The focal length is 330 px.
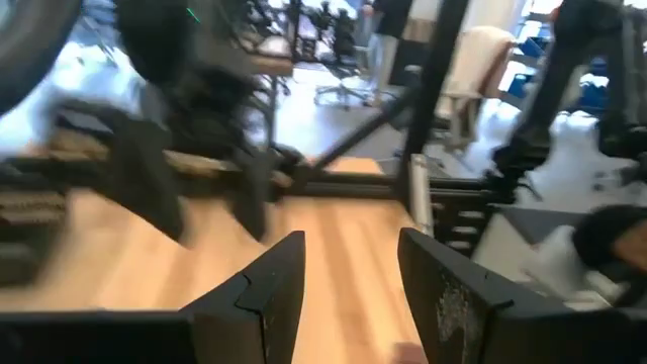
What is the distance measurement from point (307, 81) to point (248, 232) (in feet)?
12.519

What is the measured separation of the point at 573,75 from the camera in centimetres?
56.1

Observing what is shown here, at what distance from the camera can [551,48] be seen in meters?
0.567

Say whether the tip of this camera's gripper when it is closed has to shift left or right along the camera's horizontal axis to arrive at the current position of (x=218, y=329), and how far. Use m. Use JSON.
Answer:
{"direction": "left", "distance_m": 0.023}

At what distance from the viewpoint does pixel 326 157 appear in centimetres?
60.7

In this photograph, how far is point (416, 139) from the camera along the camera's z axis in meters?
0.606

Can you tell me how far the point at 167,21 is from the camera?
0.803ft

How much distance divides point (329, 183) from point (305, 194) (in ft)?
0.190

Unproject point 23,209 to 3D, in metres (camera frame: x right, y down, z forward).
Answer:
(-0.444, 0.036, 0.477)

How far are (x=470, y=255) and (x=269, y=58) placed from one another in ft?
4.656

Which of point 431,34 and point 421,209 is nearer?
point 431,34

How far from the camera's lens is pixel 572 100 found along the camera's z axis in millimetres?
599

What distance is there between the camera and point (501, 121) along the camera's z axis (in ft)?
11.838

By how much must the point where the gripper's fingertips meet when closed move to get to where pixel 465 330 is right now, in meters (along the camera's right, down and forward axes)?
(0.019, 0.011, -0.043)

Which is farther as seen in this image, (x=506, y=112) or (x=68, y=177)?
(x=506, y=112)

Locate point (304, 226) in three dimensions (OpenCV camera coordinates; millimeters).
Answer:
(-36, 72, 563)

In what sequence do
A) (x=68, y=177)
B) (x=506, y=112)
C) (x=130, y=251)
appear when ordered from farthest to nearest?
(x=506, y=112), (x=130, y=251), (x=68, y=177)

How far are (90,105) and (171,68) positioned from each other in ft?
0.276

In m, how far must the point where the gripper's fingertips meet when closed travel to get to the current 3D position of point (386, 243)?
0.460

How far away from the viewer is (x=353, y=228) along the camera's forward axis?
578 mm

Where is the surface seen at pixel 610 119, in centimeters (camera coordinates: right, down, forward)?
(43.7, -10.0, 49.7)

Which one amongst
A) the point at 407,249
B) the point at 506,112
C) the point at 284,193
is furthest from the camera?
the point at 506,112

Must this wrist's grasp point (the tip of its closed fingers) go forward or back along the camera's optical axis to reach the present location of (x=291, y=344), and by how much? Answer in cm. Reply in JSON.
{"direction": "back", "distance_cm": 2.6}

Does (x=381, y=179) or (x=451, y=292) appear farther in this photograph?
(x=381, y=179)

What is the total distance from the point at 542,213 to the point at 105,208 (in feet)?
8.722

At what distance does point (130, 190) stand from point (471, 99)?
2.242m

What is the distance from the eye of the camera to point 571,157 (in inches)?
135.99
